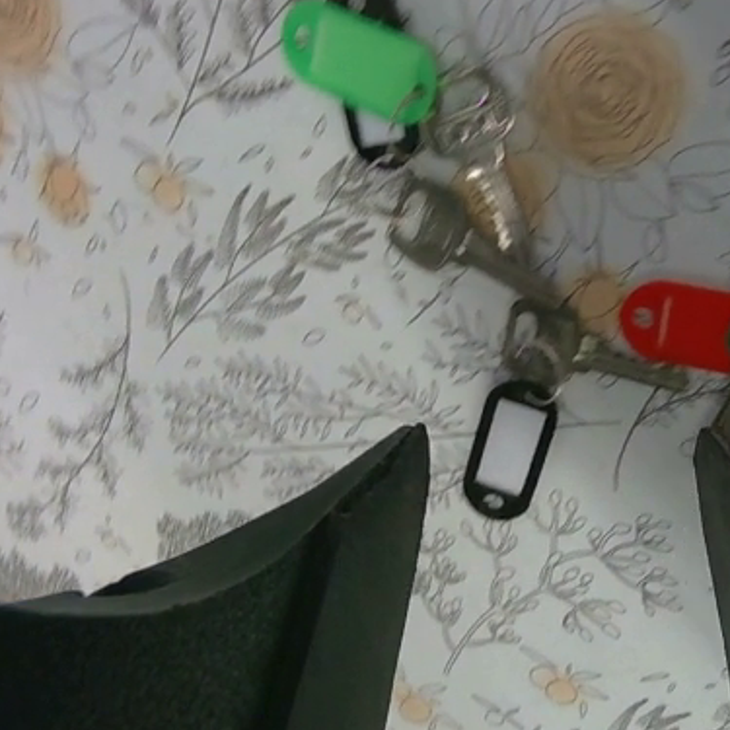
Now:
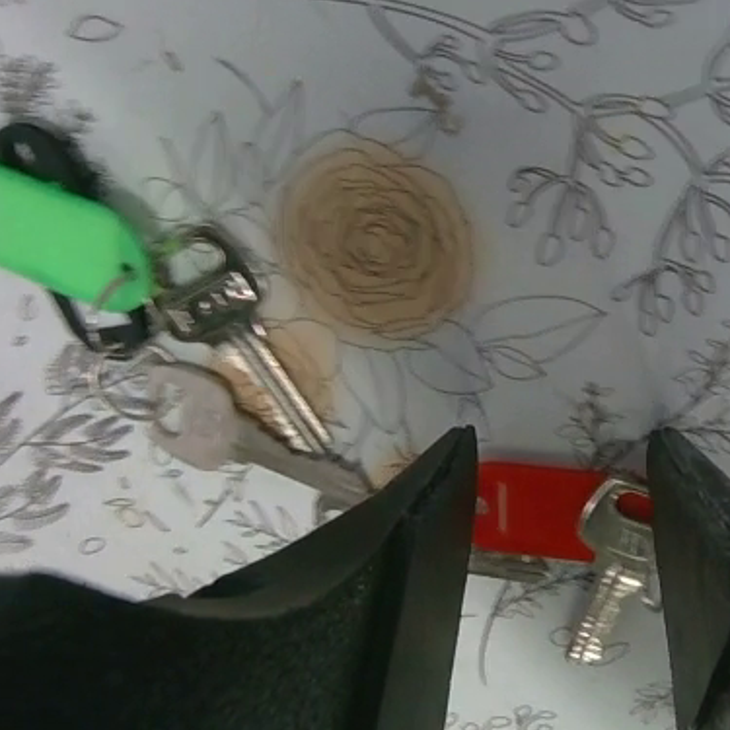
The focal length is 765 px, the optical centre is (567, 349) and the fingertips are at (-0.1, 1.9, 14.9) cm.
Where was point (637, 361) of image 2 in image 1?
out of view
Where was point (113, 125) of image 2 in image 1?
out of view
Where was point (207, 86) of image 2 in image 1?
out of view
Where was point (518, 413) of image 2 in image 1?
[691, 240]
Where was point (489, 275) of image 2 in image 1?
[689, 122]
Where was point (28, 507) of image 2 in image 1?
[270, 298]
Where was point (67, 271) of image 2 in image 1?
[369, 90]
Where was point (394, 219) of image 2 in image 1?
[624, 72]
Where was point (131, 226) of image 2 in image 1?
[429, 57]
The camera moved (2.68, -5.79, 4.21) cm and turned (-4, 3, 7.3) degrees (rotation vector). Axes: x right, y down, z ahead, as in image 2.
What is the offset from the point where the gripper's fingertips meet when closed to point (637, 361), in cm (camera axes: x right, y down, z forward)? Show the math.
In image 1: out of view, so can't triangulate
Estimated depth ≈ 14.5 cm
Right of the camera = (x - centre x) × depth / focal length = (637 - 567) × 14.5 / 765 = 1.3 cm
Down from the camera = (y - centre y) × depth / focal length = (361 - 349) × 14.5 / 765 = 0.2 cm
From the fingertips = (right, down, depth) - fingertips = (1.3, 0.2, 14.5) - (-0.1, 1.9, 14.9) = (1.4, -1.7, -0.4) cm
Between the fingers? maybe
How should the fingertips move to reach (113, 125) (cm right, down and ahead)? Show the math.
In image 1: out of view, so can't triangulate
Estimated depth ≈ 14.1 cm
Right of the camera ≈ -8.5 cm
Down from the camera ≈ -4.2 cm
From the fingertips = (right, down, depth) - fingertips = (-8.5, -4.2, 14.1) - (-0.1, 1.9, 14.9) = (-8.4, -6.1, -0.8) cm
Between the fingers? no
